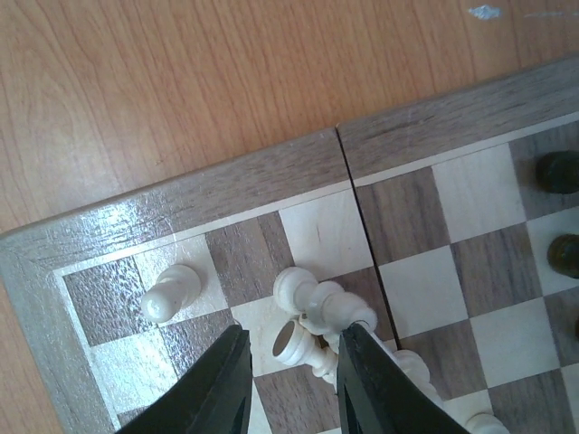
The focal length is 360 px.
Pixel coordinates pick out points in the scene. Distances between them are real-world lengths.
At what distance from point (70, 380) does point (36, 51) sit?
140 mm

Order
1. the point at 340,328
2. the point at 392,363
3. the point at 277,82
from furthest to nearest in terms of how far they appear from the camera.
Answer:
the point at 277,82, the point at 340,328, the point at 392,363

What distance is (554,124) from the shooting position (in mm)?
128

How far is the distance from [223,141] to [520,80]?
0.117 meters

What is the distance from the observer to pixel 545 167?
0.125 meters

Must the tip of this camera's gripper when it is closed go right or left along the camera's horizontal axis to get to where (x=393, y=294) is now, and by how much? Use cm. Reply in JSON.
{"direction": "right", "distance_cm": 3.9}

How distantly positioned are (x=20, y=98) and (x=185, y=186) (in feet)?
0.303

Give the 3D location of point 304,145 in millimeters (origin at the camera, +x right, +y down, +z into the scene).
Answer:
(5, -26, 130)

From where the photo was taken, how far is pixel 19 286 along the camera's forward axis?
0.140 metres

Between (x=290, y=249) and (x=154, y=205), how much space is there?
0.178ft

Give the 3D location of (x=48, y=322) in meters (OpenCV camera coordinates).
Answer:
(-0.097, 0.043, 0.141)

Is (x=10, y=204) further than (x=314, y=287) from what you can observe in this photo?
Yes

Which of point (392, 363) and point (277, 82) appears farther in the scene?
point (277, 82)

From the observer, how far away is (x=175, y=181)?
0.133 metres

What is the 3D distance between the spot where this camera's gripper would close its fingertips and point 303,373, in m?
0.054

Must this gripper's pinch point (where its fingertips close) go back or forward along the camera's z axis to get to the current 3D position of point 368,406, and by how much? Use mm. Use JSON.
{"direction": "back", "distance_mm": 36}

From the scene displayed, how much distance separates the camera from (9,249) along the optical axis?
13.8cm

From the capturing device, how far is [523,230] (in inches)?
5.21

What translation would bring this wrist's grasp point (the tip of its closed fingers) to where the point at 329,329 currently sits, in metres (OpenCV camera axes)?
(0.012, 0.003, 0.019)

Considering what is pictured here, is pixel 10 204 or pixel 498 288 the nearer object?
pixel 498 288

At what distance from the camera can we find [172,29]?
0.150 meters

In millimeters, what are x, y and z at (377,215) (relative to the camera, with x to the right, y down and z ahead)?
(33, 0, 132)

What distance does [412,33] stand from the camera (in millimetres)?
148

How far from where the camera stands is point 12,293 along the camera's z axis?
14.0 centimetres

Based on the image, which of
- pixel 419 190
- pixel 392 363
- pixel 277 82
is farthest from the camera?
pixel 277 82

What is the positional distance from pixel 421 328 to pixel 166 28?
162 millimetres

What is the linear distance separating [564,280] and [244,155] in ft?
0.428
